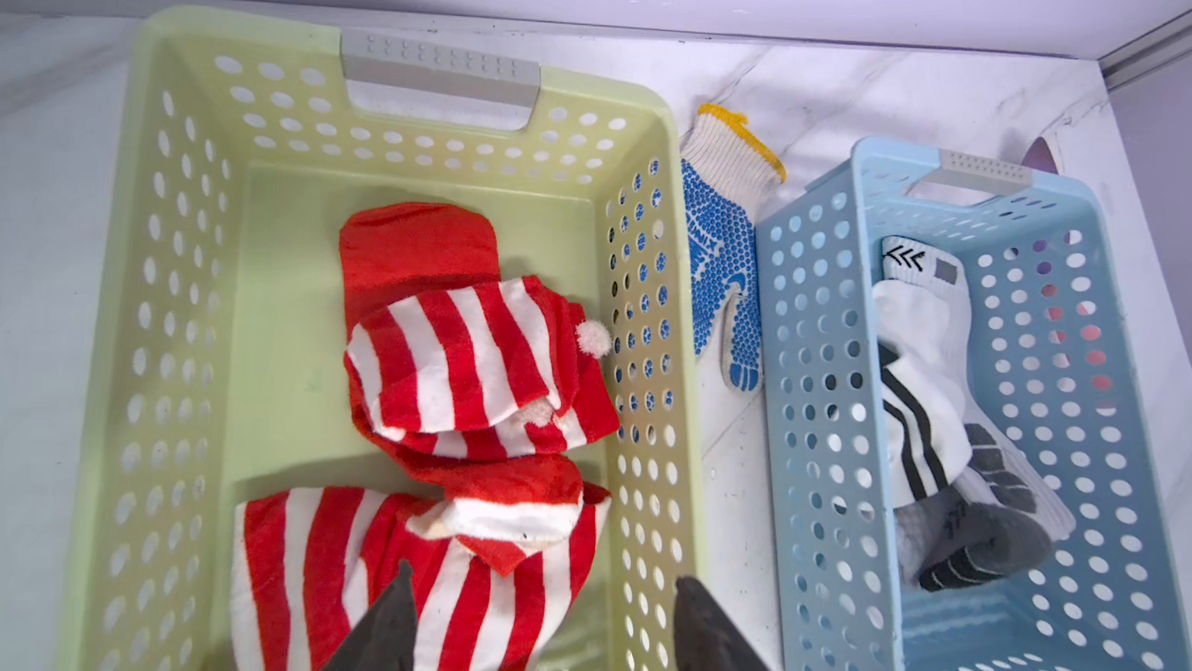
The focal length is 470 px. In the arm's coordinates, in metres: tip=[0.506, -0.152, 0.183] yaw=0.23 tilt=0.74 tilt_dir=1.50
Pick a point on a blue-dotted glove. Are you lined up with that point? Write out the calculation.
Blue-dotted glove: pixel (717, 261)
Spot straight below the gripper: (491, 534)
Gap right in the picture ≈ 0.151 m
Gap up in the picture ≈ 0.141 m
Picture right, in the arm's axes = (cos(yaw), sin(yaw)) = (cos(0.23), sin(0.23)) = (0.974, 0.228)
Picture up, in the arm's axes = (-sin(yaw), cos(yaw)) = (-0.228, 0.974)
Move = gap right * picture right + gap up * picture up = 0.151 * (0.974, 0.228) + 0.141 * (-0.228, 0.974) = (0.115, 0.172) m
Target = tip + move = (0.506, -0.152) + (0.115, 0.172) = (0.621, 0.020) m
Length of the move = sqrt(0.115^2 + 0.172^2) = 0.207 m
Lined up (within 0.02 m)? 0.207 >= 0.02, so no
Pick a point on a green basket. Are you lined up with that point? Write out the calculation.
Green basket: pixel (184, 331)
Spot straight below the gripper: (491, 534)
Gap right in the picture ≈ -0.120 m
Gap up in the picture ≈ 0.072 m
Picture right, in the arm's axes = (cos(yaw), sin(yaw)) = (cos(0.23), sin(0.23)) = (0.974, 0.228)
Picture up, in the arm's axes = (-sin(yaw), cos(yaw)) = (-0.228, 0.974)
Move = gap right * picture right + gap up * picture up = -0.120 * (0.974, 0.228) + 0.072 * (-0.228, 0.974) = (-0.133, 0.043) m
Target = tip + move = (0.506, -0.152) + (-0.133, 0.043) = (0.373, -0.109) m
Length of the move = sqrt((-0.133)^2 + 0.043^2) = 0.140 m
Lined up (within 0.02 m)? 0.140 >= 0.02, so no
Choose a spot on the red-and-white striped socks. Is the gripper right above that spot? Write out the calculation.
Red-and-white striped socks: pixel (466, 356)
Spot straight below the gripper: (491, 534)
Gap right in the picture ≈ -0.010 m
Gap up in the picture ≈ 0.068 m
Picture right, in the arm's axes = (cos(yaw), sin(yaw)) = (cos(0.23), sin(0.23)) = (0.974, 0.228)
Picture up, in the arm's axes = (-sin(yaw), cos(yaw)) = (-0.228, 0.974)
Move = gap right * picture right + gap up * picture up = -0.010 * (0.974, 0.228) + 0.068 * (-0.228, 0.974) = (-0.025, 0.064) m
Target = tip + move = (0.506, -0.152) + (-0.025, 0.064) = (0.481, -0.088) m
Length of the move = sqrt((-0.025)^2 + 0.064^2) = 0.069 m
Lined up (within 0.02 m)? 0.069 >= 0.02, so no
